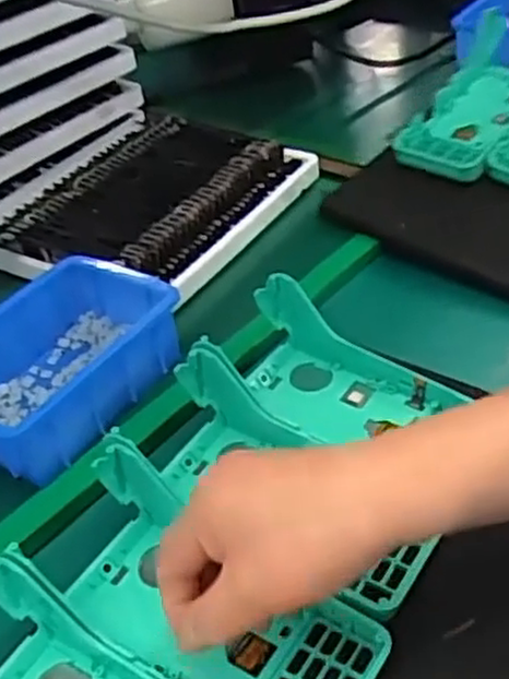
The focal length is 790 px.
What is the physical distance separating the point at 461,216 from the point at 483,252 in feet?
0.144

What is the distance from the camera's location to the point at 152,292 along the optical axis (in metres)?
0.500

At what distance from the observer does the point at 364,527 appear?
0.915 feet

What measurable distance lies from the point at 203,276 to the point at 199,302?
19 mm

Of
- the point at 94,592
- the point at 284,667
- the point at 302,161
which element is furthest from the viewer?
the point at 302,161

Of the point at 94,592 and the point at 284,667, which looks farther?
the point at 94,592

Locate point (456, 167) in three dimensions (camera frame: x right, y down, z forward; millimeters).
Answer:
(156, -133, 627)

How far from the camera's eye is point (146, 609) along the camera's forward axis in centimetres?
38.6

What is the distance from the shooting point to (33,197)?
2.240 feet

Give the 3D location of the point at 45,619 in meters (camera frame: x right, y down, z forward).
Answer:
(-0.100, 0.134, 0.371)

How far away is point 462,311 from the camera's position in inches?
21.68

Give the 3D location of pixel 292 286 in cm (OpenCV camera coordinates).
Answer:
(2.3, -3.2, 49.0)

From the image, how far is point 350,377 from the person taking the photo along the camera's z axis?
1.608ft

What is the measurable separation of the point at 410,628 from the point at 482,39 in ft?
1.990

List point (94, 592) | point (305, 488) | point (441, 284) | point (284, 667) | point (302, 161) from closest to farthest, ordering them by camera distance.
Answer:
point (305, 488) → point (284, 667) → point (94, 592) → point (441, 284) → point (302, 161)

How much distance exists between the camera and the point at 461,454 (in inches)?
11.08

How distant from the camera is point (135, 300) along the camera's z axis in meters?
0.512

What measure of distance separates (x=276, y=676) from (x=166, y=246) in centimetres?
33.1

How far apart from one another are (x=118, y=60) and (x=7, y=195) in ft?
0.538

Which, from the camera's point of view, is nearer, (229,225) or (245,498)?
(245,498)

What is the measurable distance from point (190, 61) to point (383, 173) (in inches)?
12.02

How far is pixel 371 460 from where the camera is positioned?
295 mm

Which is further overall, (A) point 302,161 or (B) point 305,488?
(A) point 302,161
